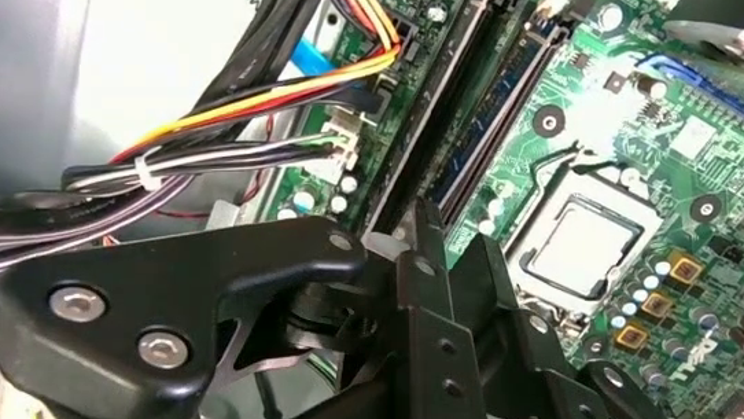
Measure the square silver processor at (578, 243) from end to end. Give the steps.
True span ≈ 5.4 cm
Edges: (538, 297), (620, 188)
Span in the image = √((620 − 538)² + (297 − 188)²) = 136 px
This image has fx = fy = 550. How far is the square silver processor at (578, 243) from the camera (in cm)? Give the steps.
Depth = focal length × true span / span in the image = 550 × 5.4 / 136 = 21.8 cm
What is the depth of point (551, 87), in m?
0.194
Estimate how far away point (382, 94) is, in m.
0.174
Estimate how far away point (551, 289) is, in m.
0.229
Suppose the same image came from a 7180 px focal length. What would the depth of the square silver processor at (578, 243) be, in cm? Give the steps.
Depth = focal length × true span / span in the image = 7180 × 5.4 / 136 = 285.1 cm
